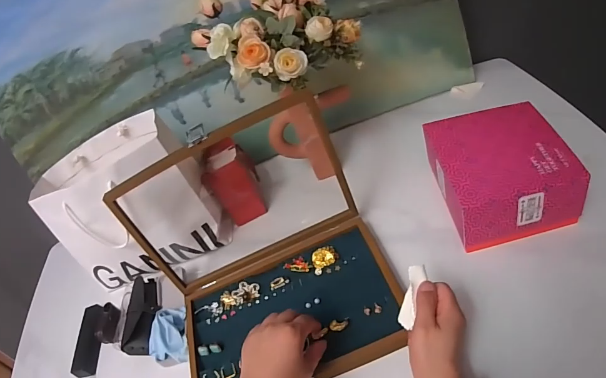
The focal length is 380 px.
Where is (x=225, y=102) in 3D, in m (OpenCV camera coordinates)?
(-0.183, -0.211, 0.888)

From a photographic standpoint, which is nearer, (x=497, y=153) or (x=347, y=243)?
(x=497, y=153)

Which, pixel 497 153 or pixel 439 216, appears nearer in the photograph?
pixel 497 153

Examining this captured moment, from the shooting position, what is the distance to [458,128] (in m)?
0.628

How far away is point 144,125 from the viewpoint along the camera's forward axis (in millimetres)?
732

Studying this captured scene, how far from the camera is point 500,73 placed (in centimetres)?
93.2

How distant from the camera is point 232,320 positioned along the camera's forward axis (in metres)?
0.613

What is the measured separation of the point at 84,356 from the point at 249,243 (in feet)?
1.459

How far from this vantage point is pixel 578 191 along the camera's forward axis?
0.476m

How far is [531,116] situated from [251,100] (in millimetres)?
608

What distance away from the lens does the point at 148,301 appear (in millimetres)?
701

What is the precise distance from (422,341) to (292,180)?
1.775 ft

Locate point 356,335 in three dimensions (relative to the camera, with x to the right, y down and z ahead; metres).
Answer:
(0.076, 0.206, 0.511)

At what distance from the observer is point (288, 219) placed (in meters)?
0.765

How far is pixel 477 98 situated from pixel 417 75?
0.531 ft

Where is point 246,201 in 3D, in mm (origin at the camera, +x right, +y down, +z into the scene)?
(-120, 26, 806)

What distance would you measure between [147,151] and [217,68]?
329mm

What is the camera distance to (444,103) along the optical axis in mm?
895

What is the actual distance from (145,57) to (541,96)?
3.113ft

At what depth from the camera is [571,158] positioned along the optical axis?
0.495m
